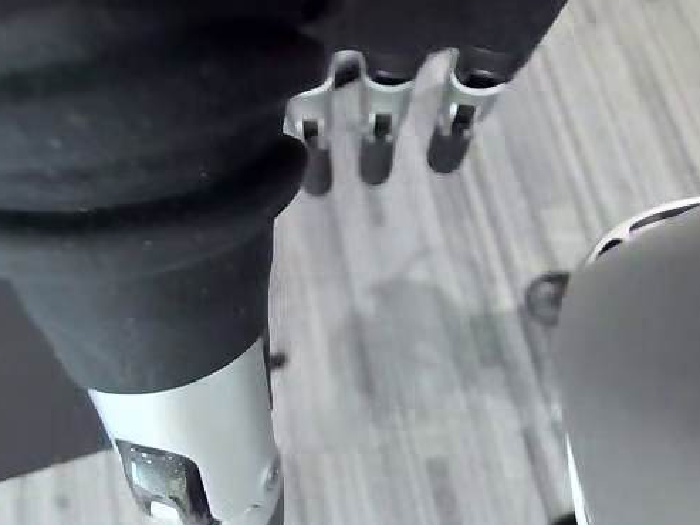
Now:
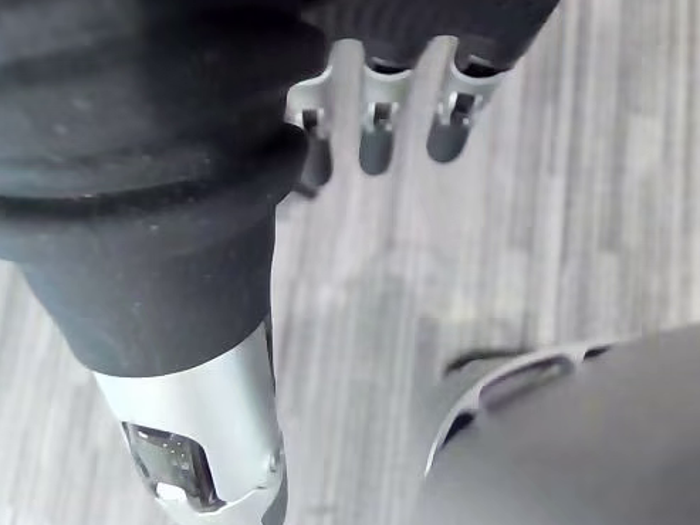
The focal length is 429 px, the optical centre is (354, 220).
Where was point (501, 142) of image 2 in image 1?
[447, 251]
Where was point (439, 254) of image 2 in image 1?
[426, 385]
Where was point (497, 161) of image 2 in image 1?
[449, 271]
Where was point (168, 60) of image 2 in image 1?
on the gripper
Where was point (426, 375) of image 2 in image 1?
[456, 522]
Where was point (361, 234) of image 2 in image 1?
[343, 384]
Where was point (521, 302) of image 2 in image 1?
[523, 415]
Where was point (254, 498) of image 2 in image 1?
on the gripper
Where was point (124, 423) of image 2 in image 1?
on the gripper
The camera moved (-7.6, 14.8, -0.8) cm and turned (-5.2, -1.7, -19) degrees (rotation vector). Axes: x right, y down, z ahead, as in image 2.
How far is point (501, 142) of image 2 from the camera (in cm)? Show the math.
Match in image 1: (447, 251)
Lens distortion: small
Without the rotation = (447, 251) rotated by (5.2, 1.7, 19) degrees = (451, 243)
Parallax in y = 243 - 142 = 101 px
Pixels from centre = 243 - 220 = 23 px
Depth = (focal length * move down - pixels from centre * move ahead) / parallax = (429 * 14.8 - 23 * (-0.8)) / 101 = (6349.2 - (-18.4)) / 101 = 6367.6 / 101 = 63.0 cm
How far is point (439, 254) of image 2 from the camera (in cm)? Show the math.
Match in image 1: (426, 385)
Lens distortion: small
Without the rotation = (426, 385) rotated by (5.2, 1.7, 19) degrees = (387, 359)
Parallax in y = 359 - 254 = 105 px
Pixels from centre = 359 - 220 = 139 px
Depth = (focal length * move down - pixels from centre * move ahead) / parallax = (429 * 14.8 - 139 * (-0.8)) / 105 = (6349.2 - (-111.2)) / 105 = 6460.4 / 105 = 61.5 cm
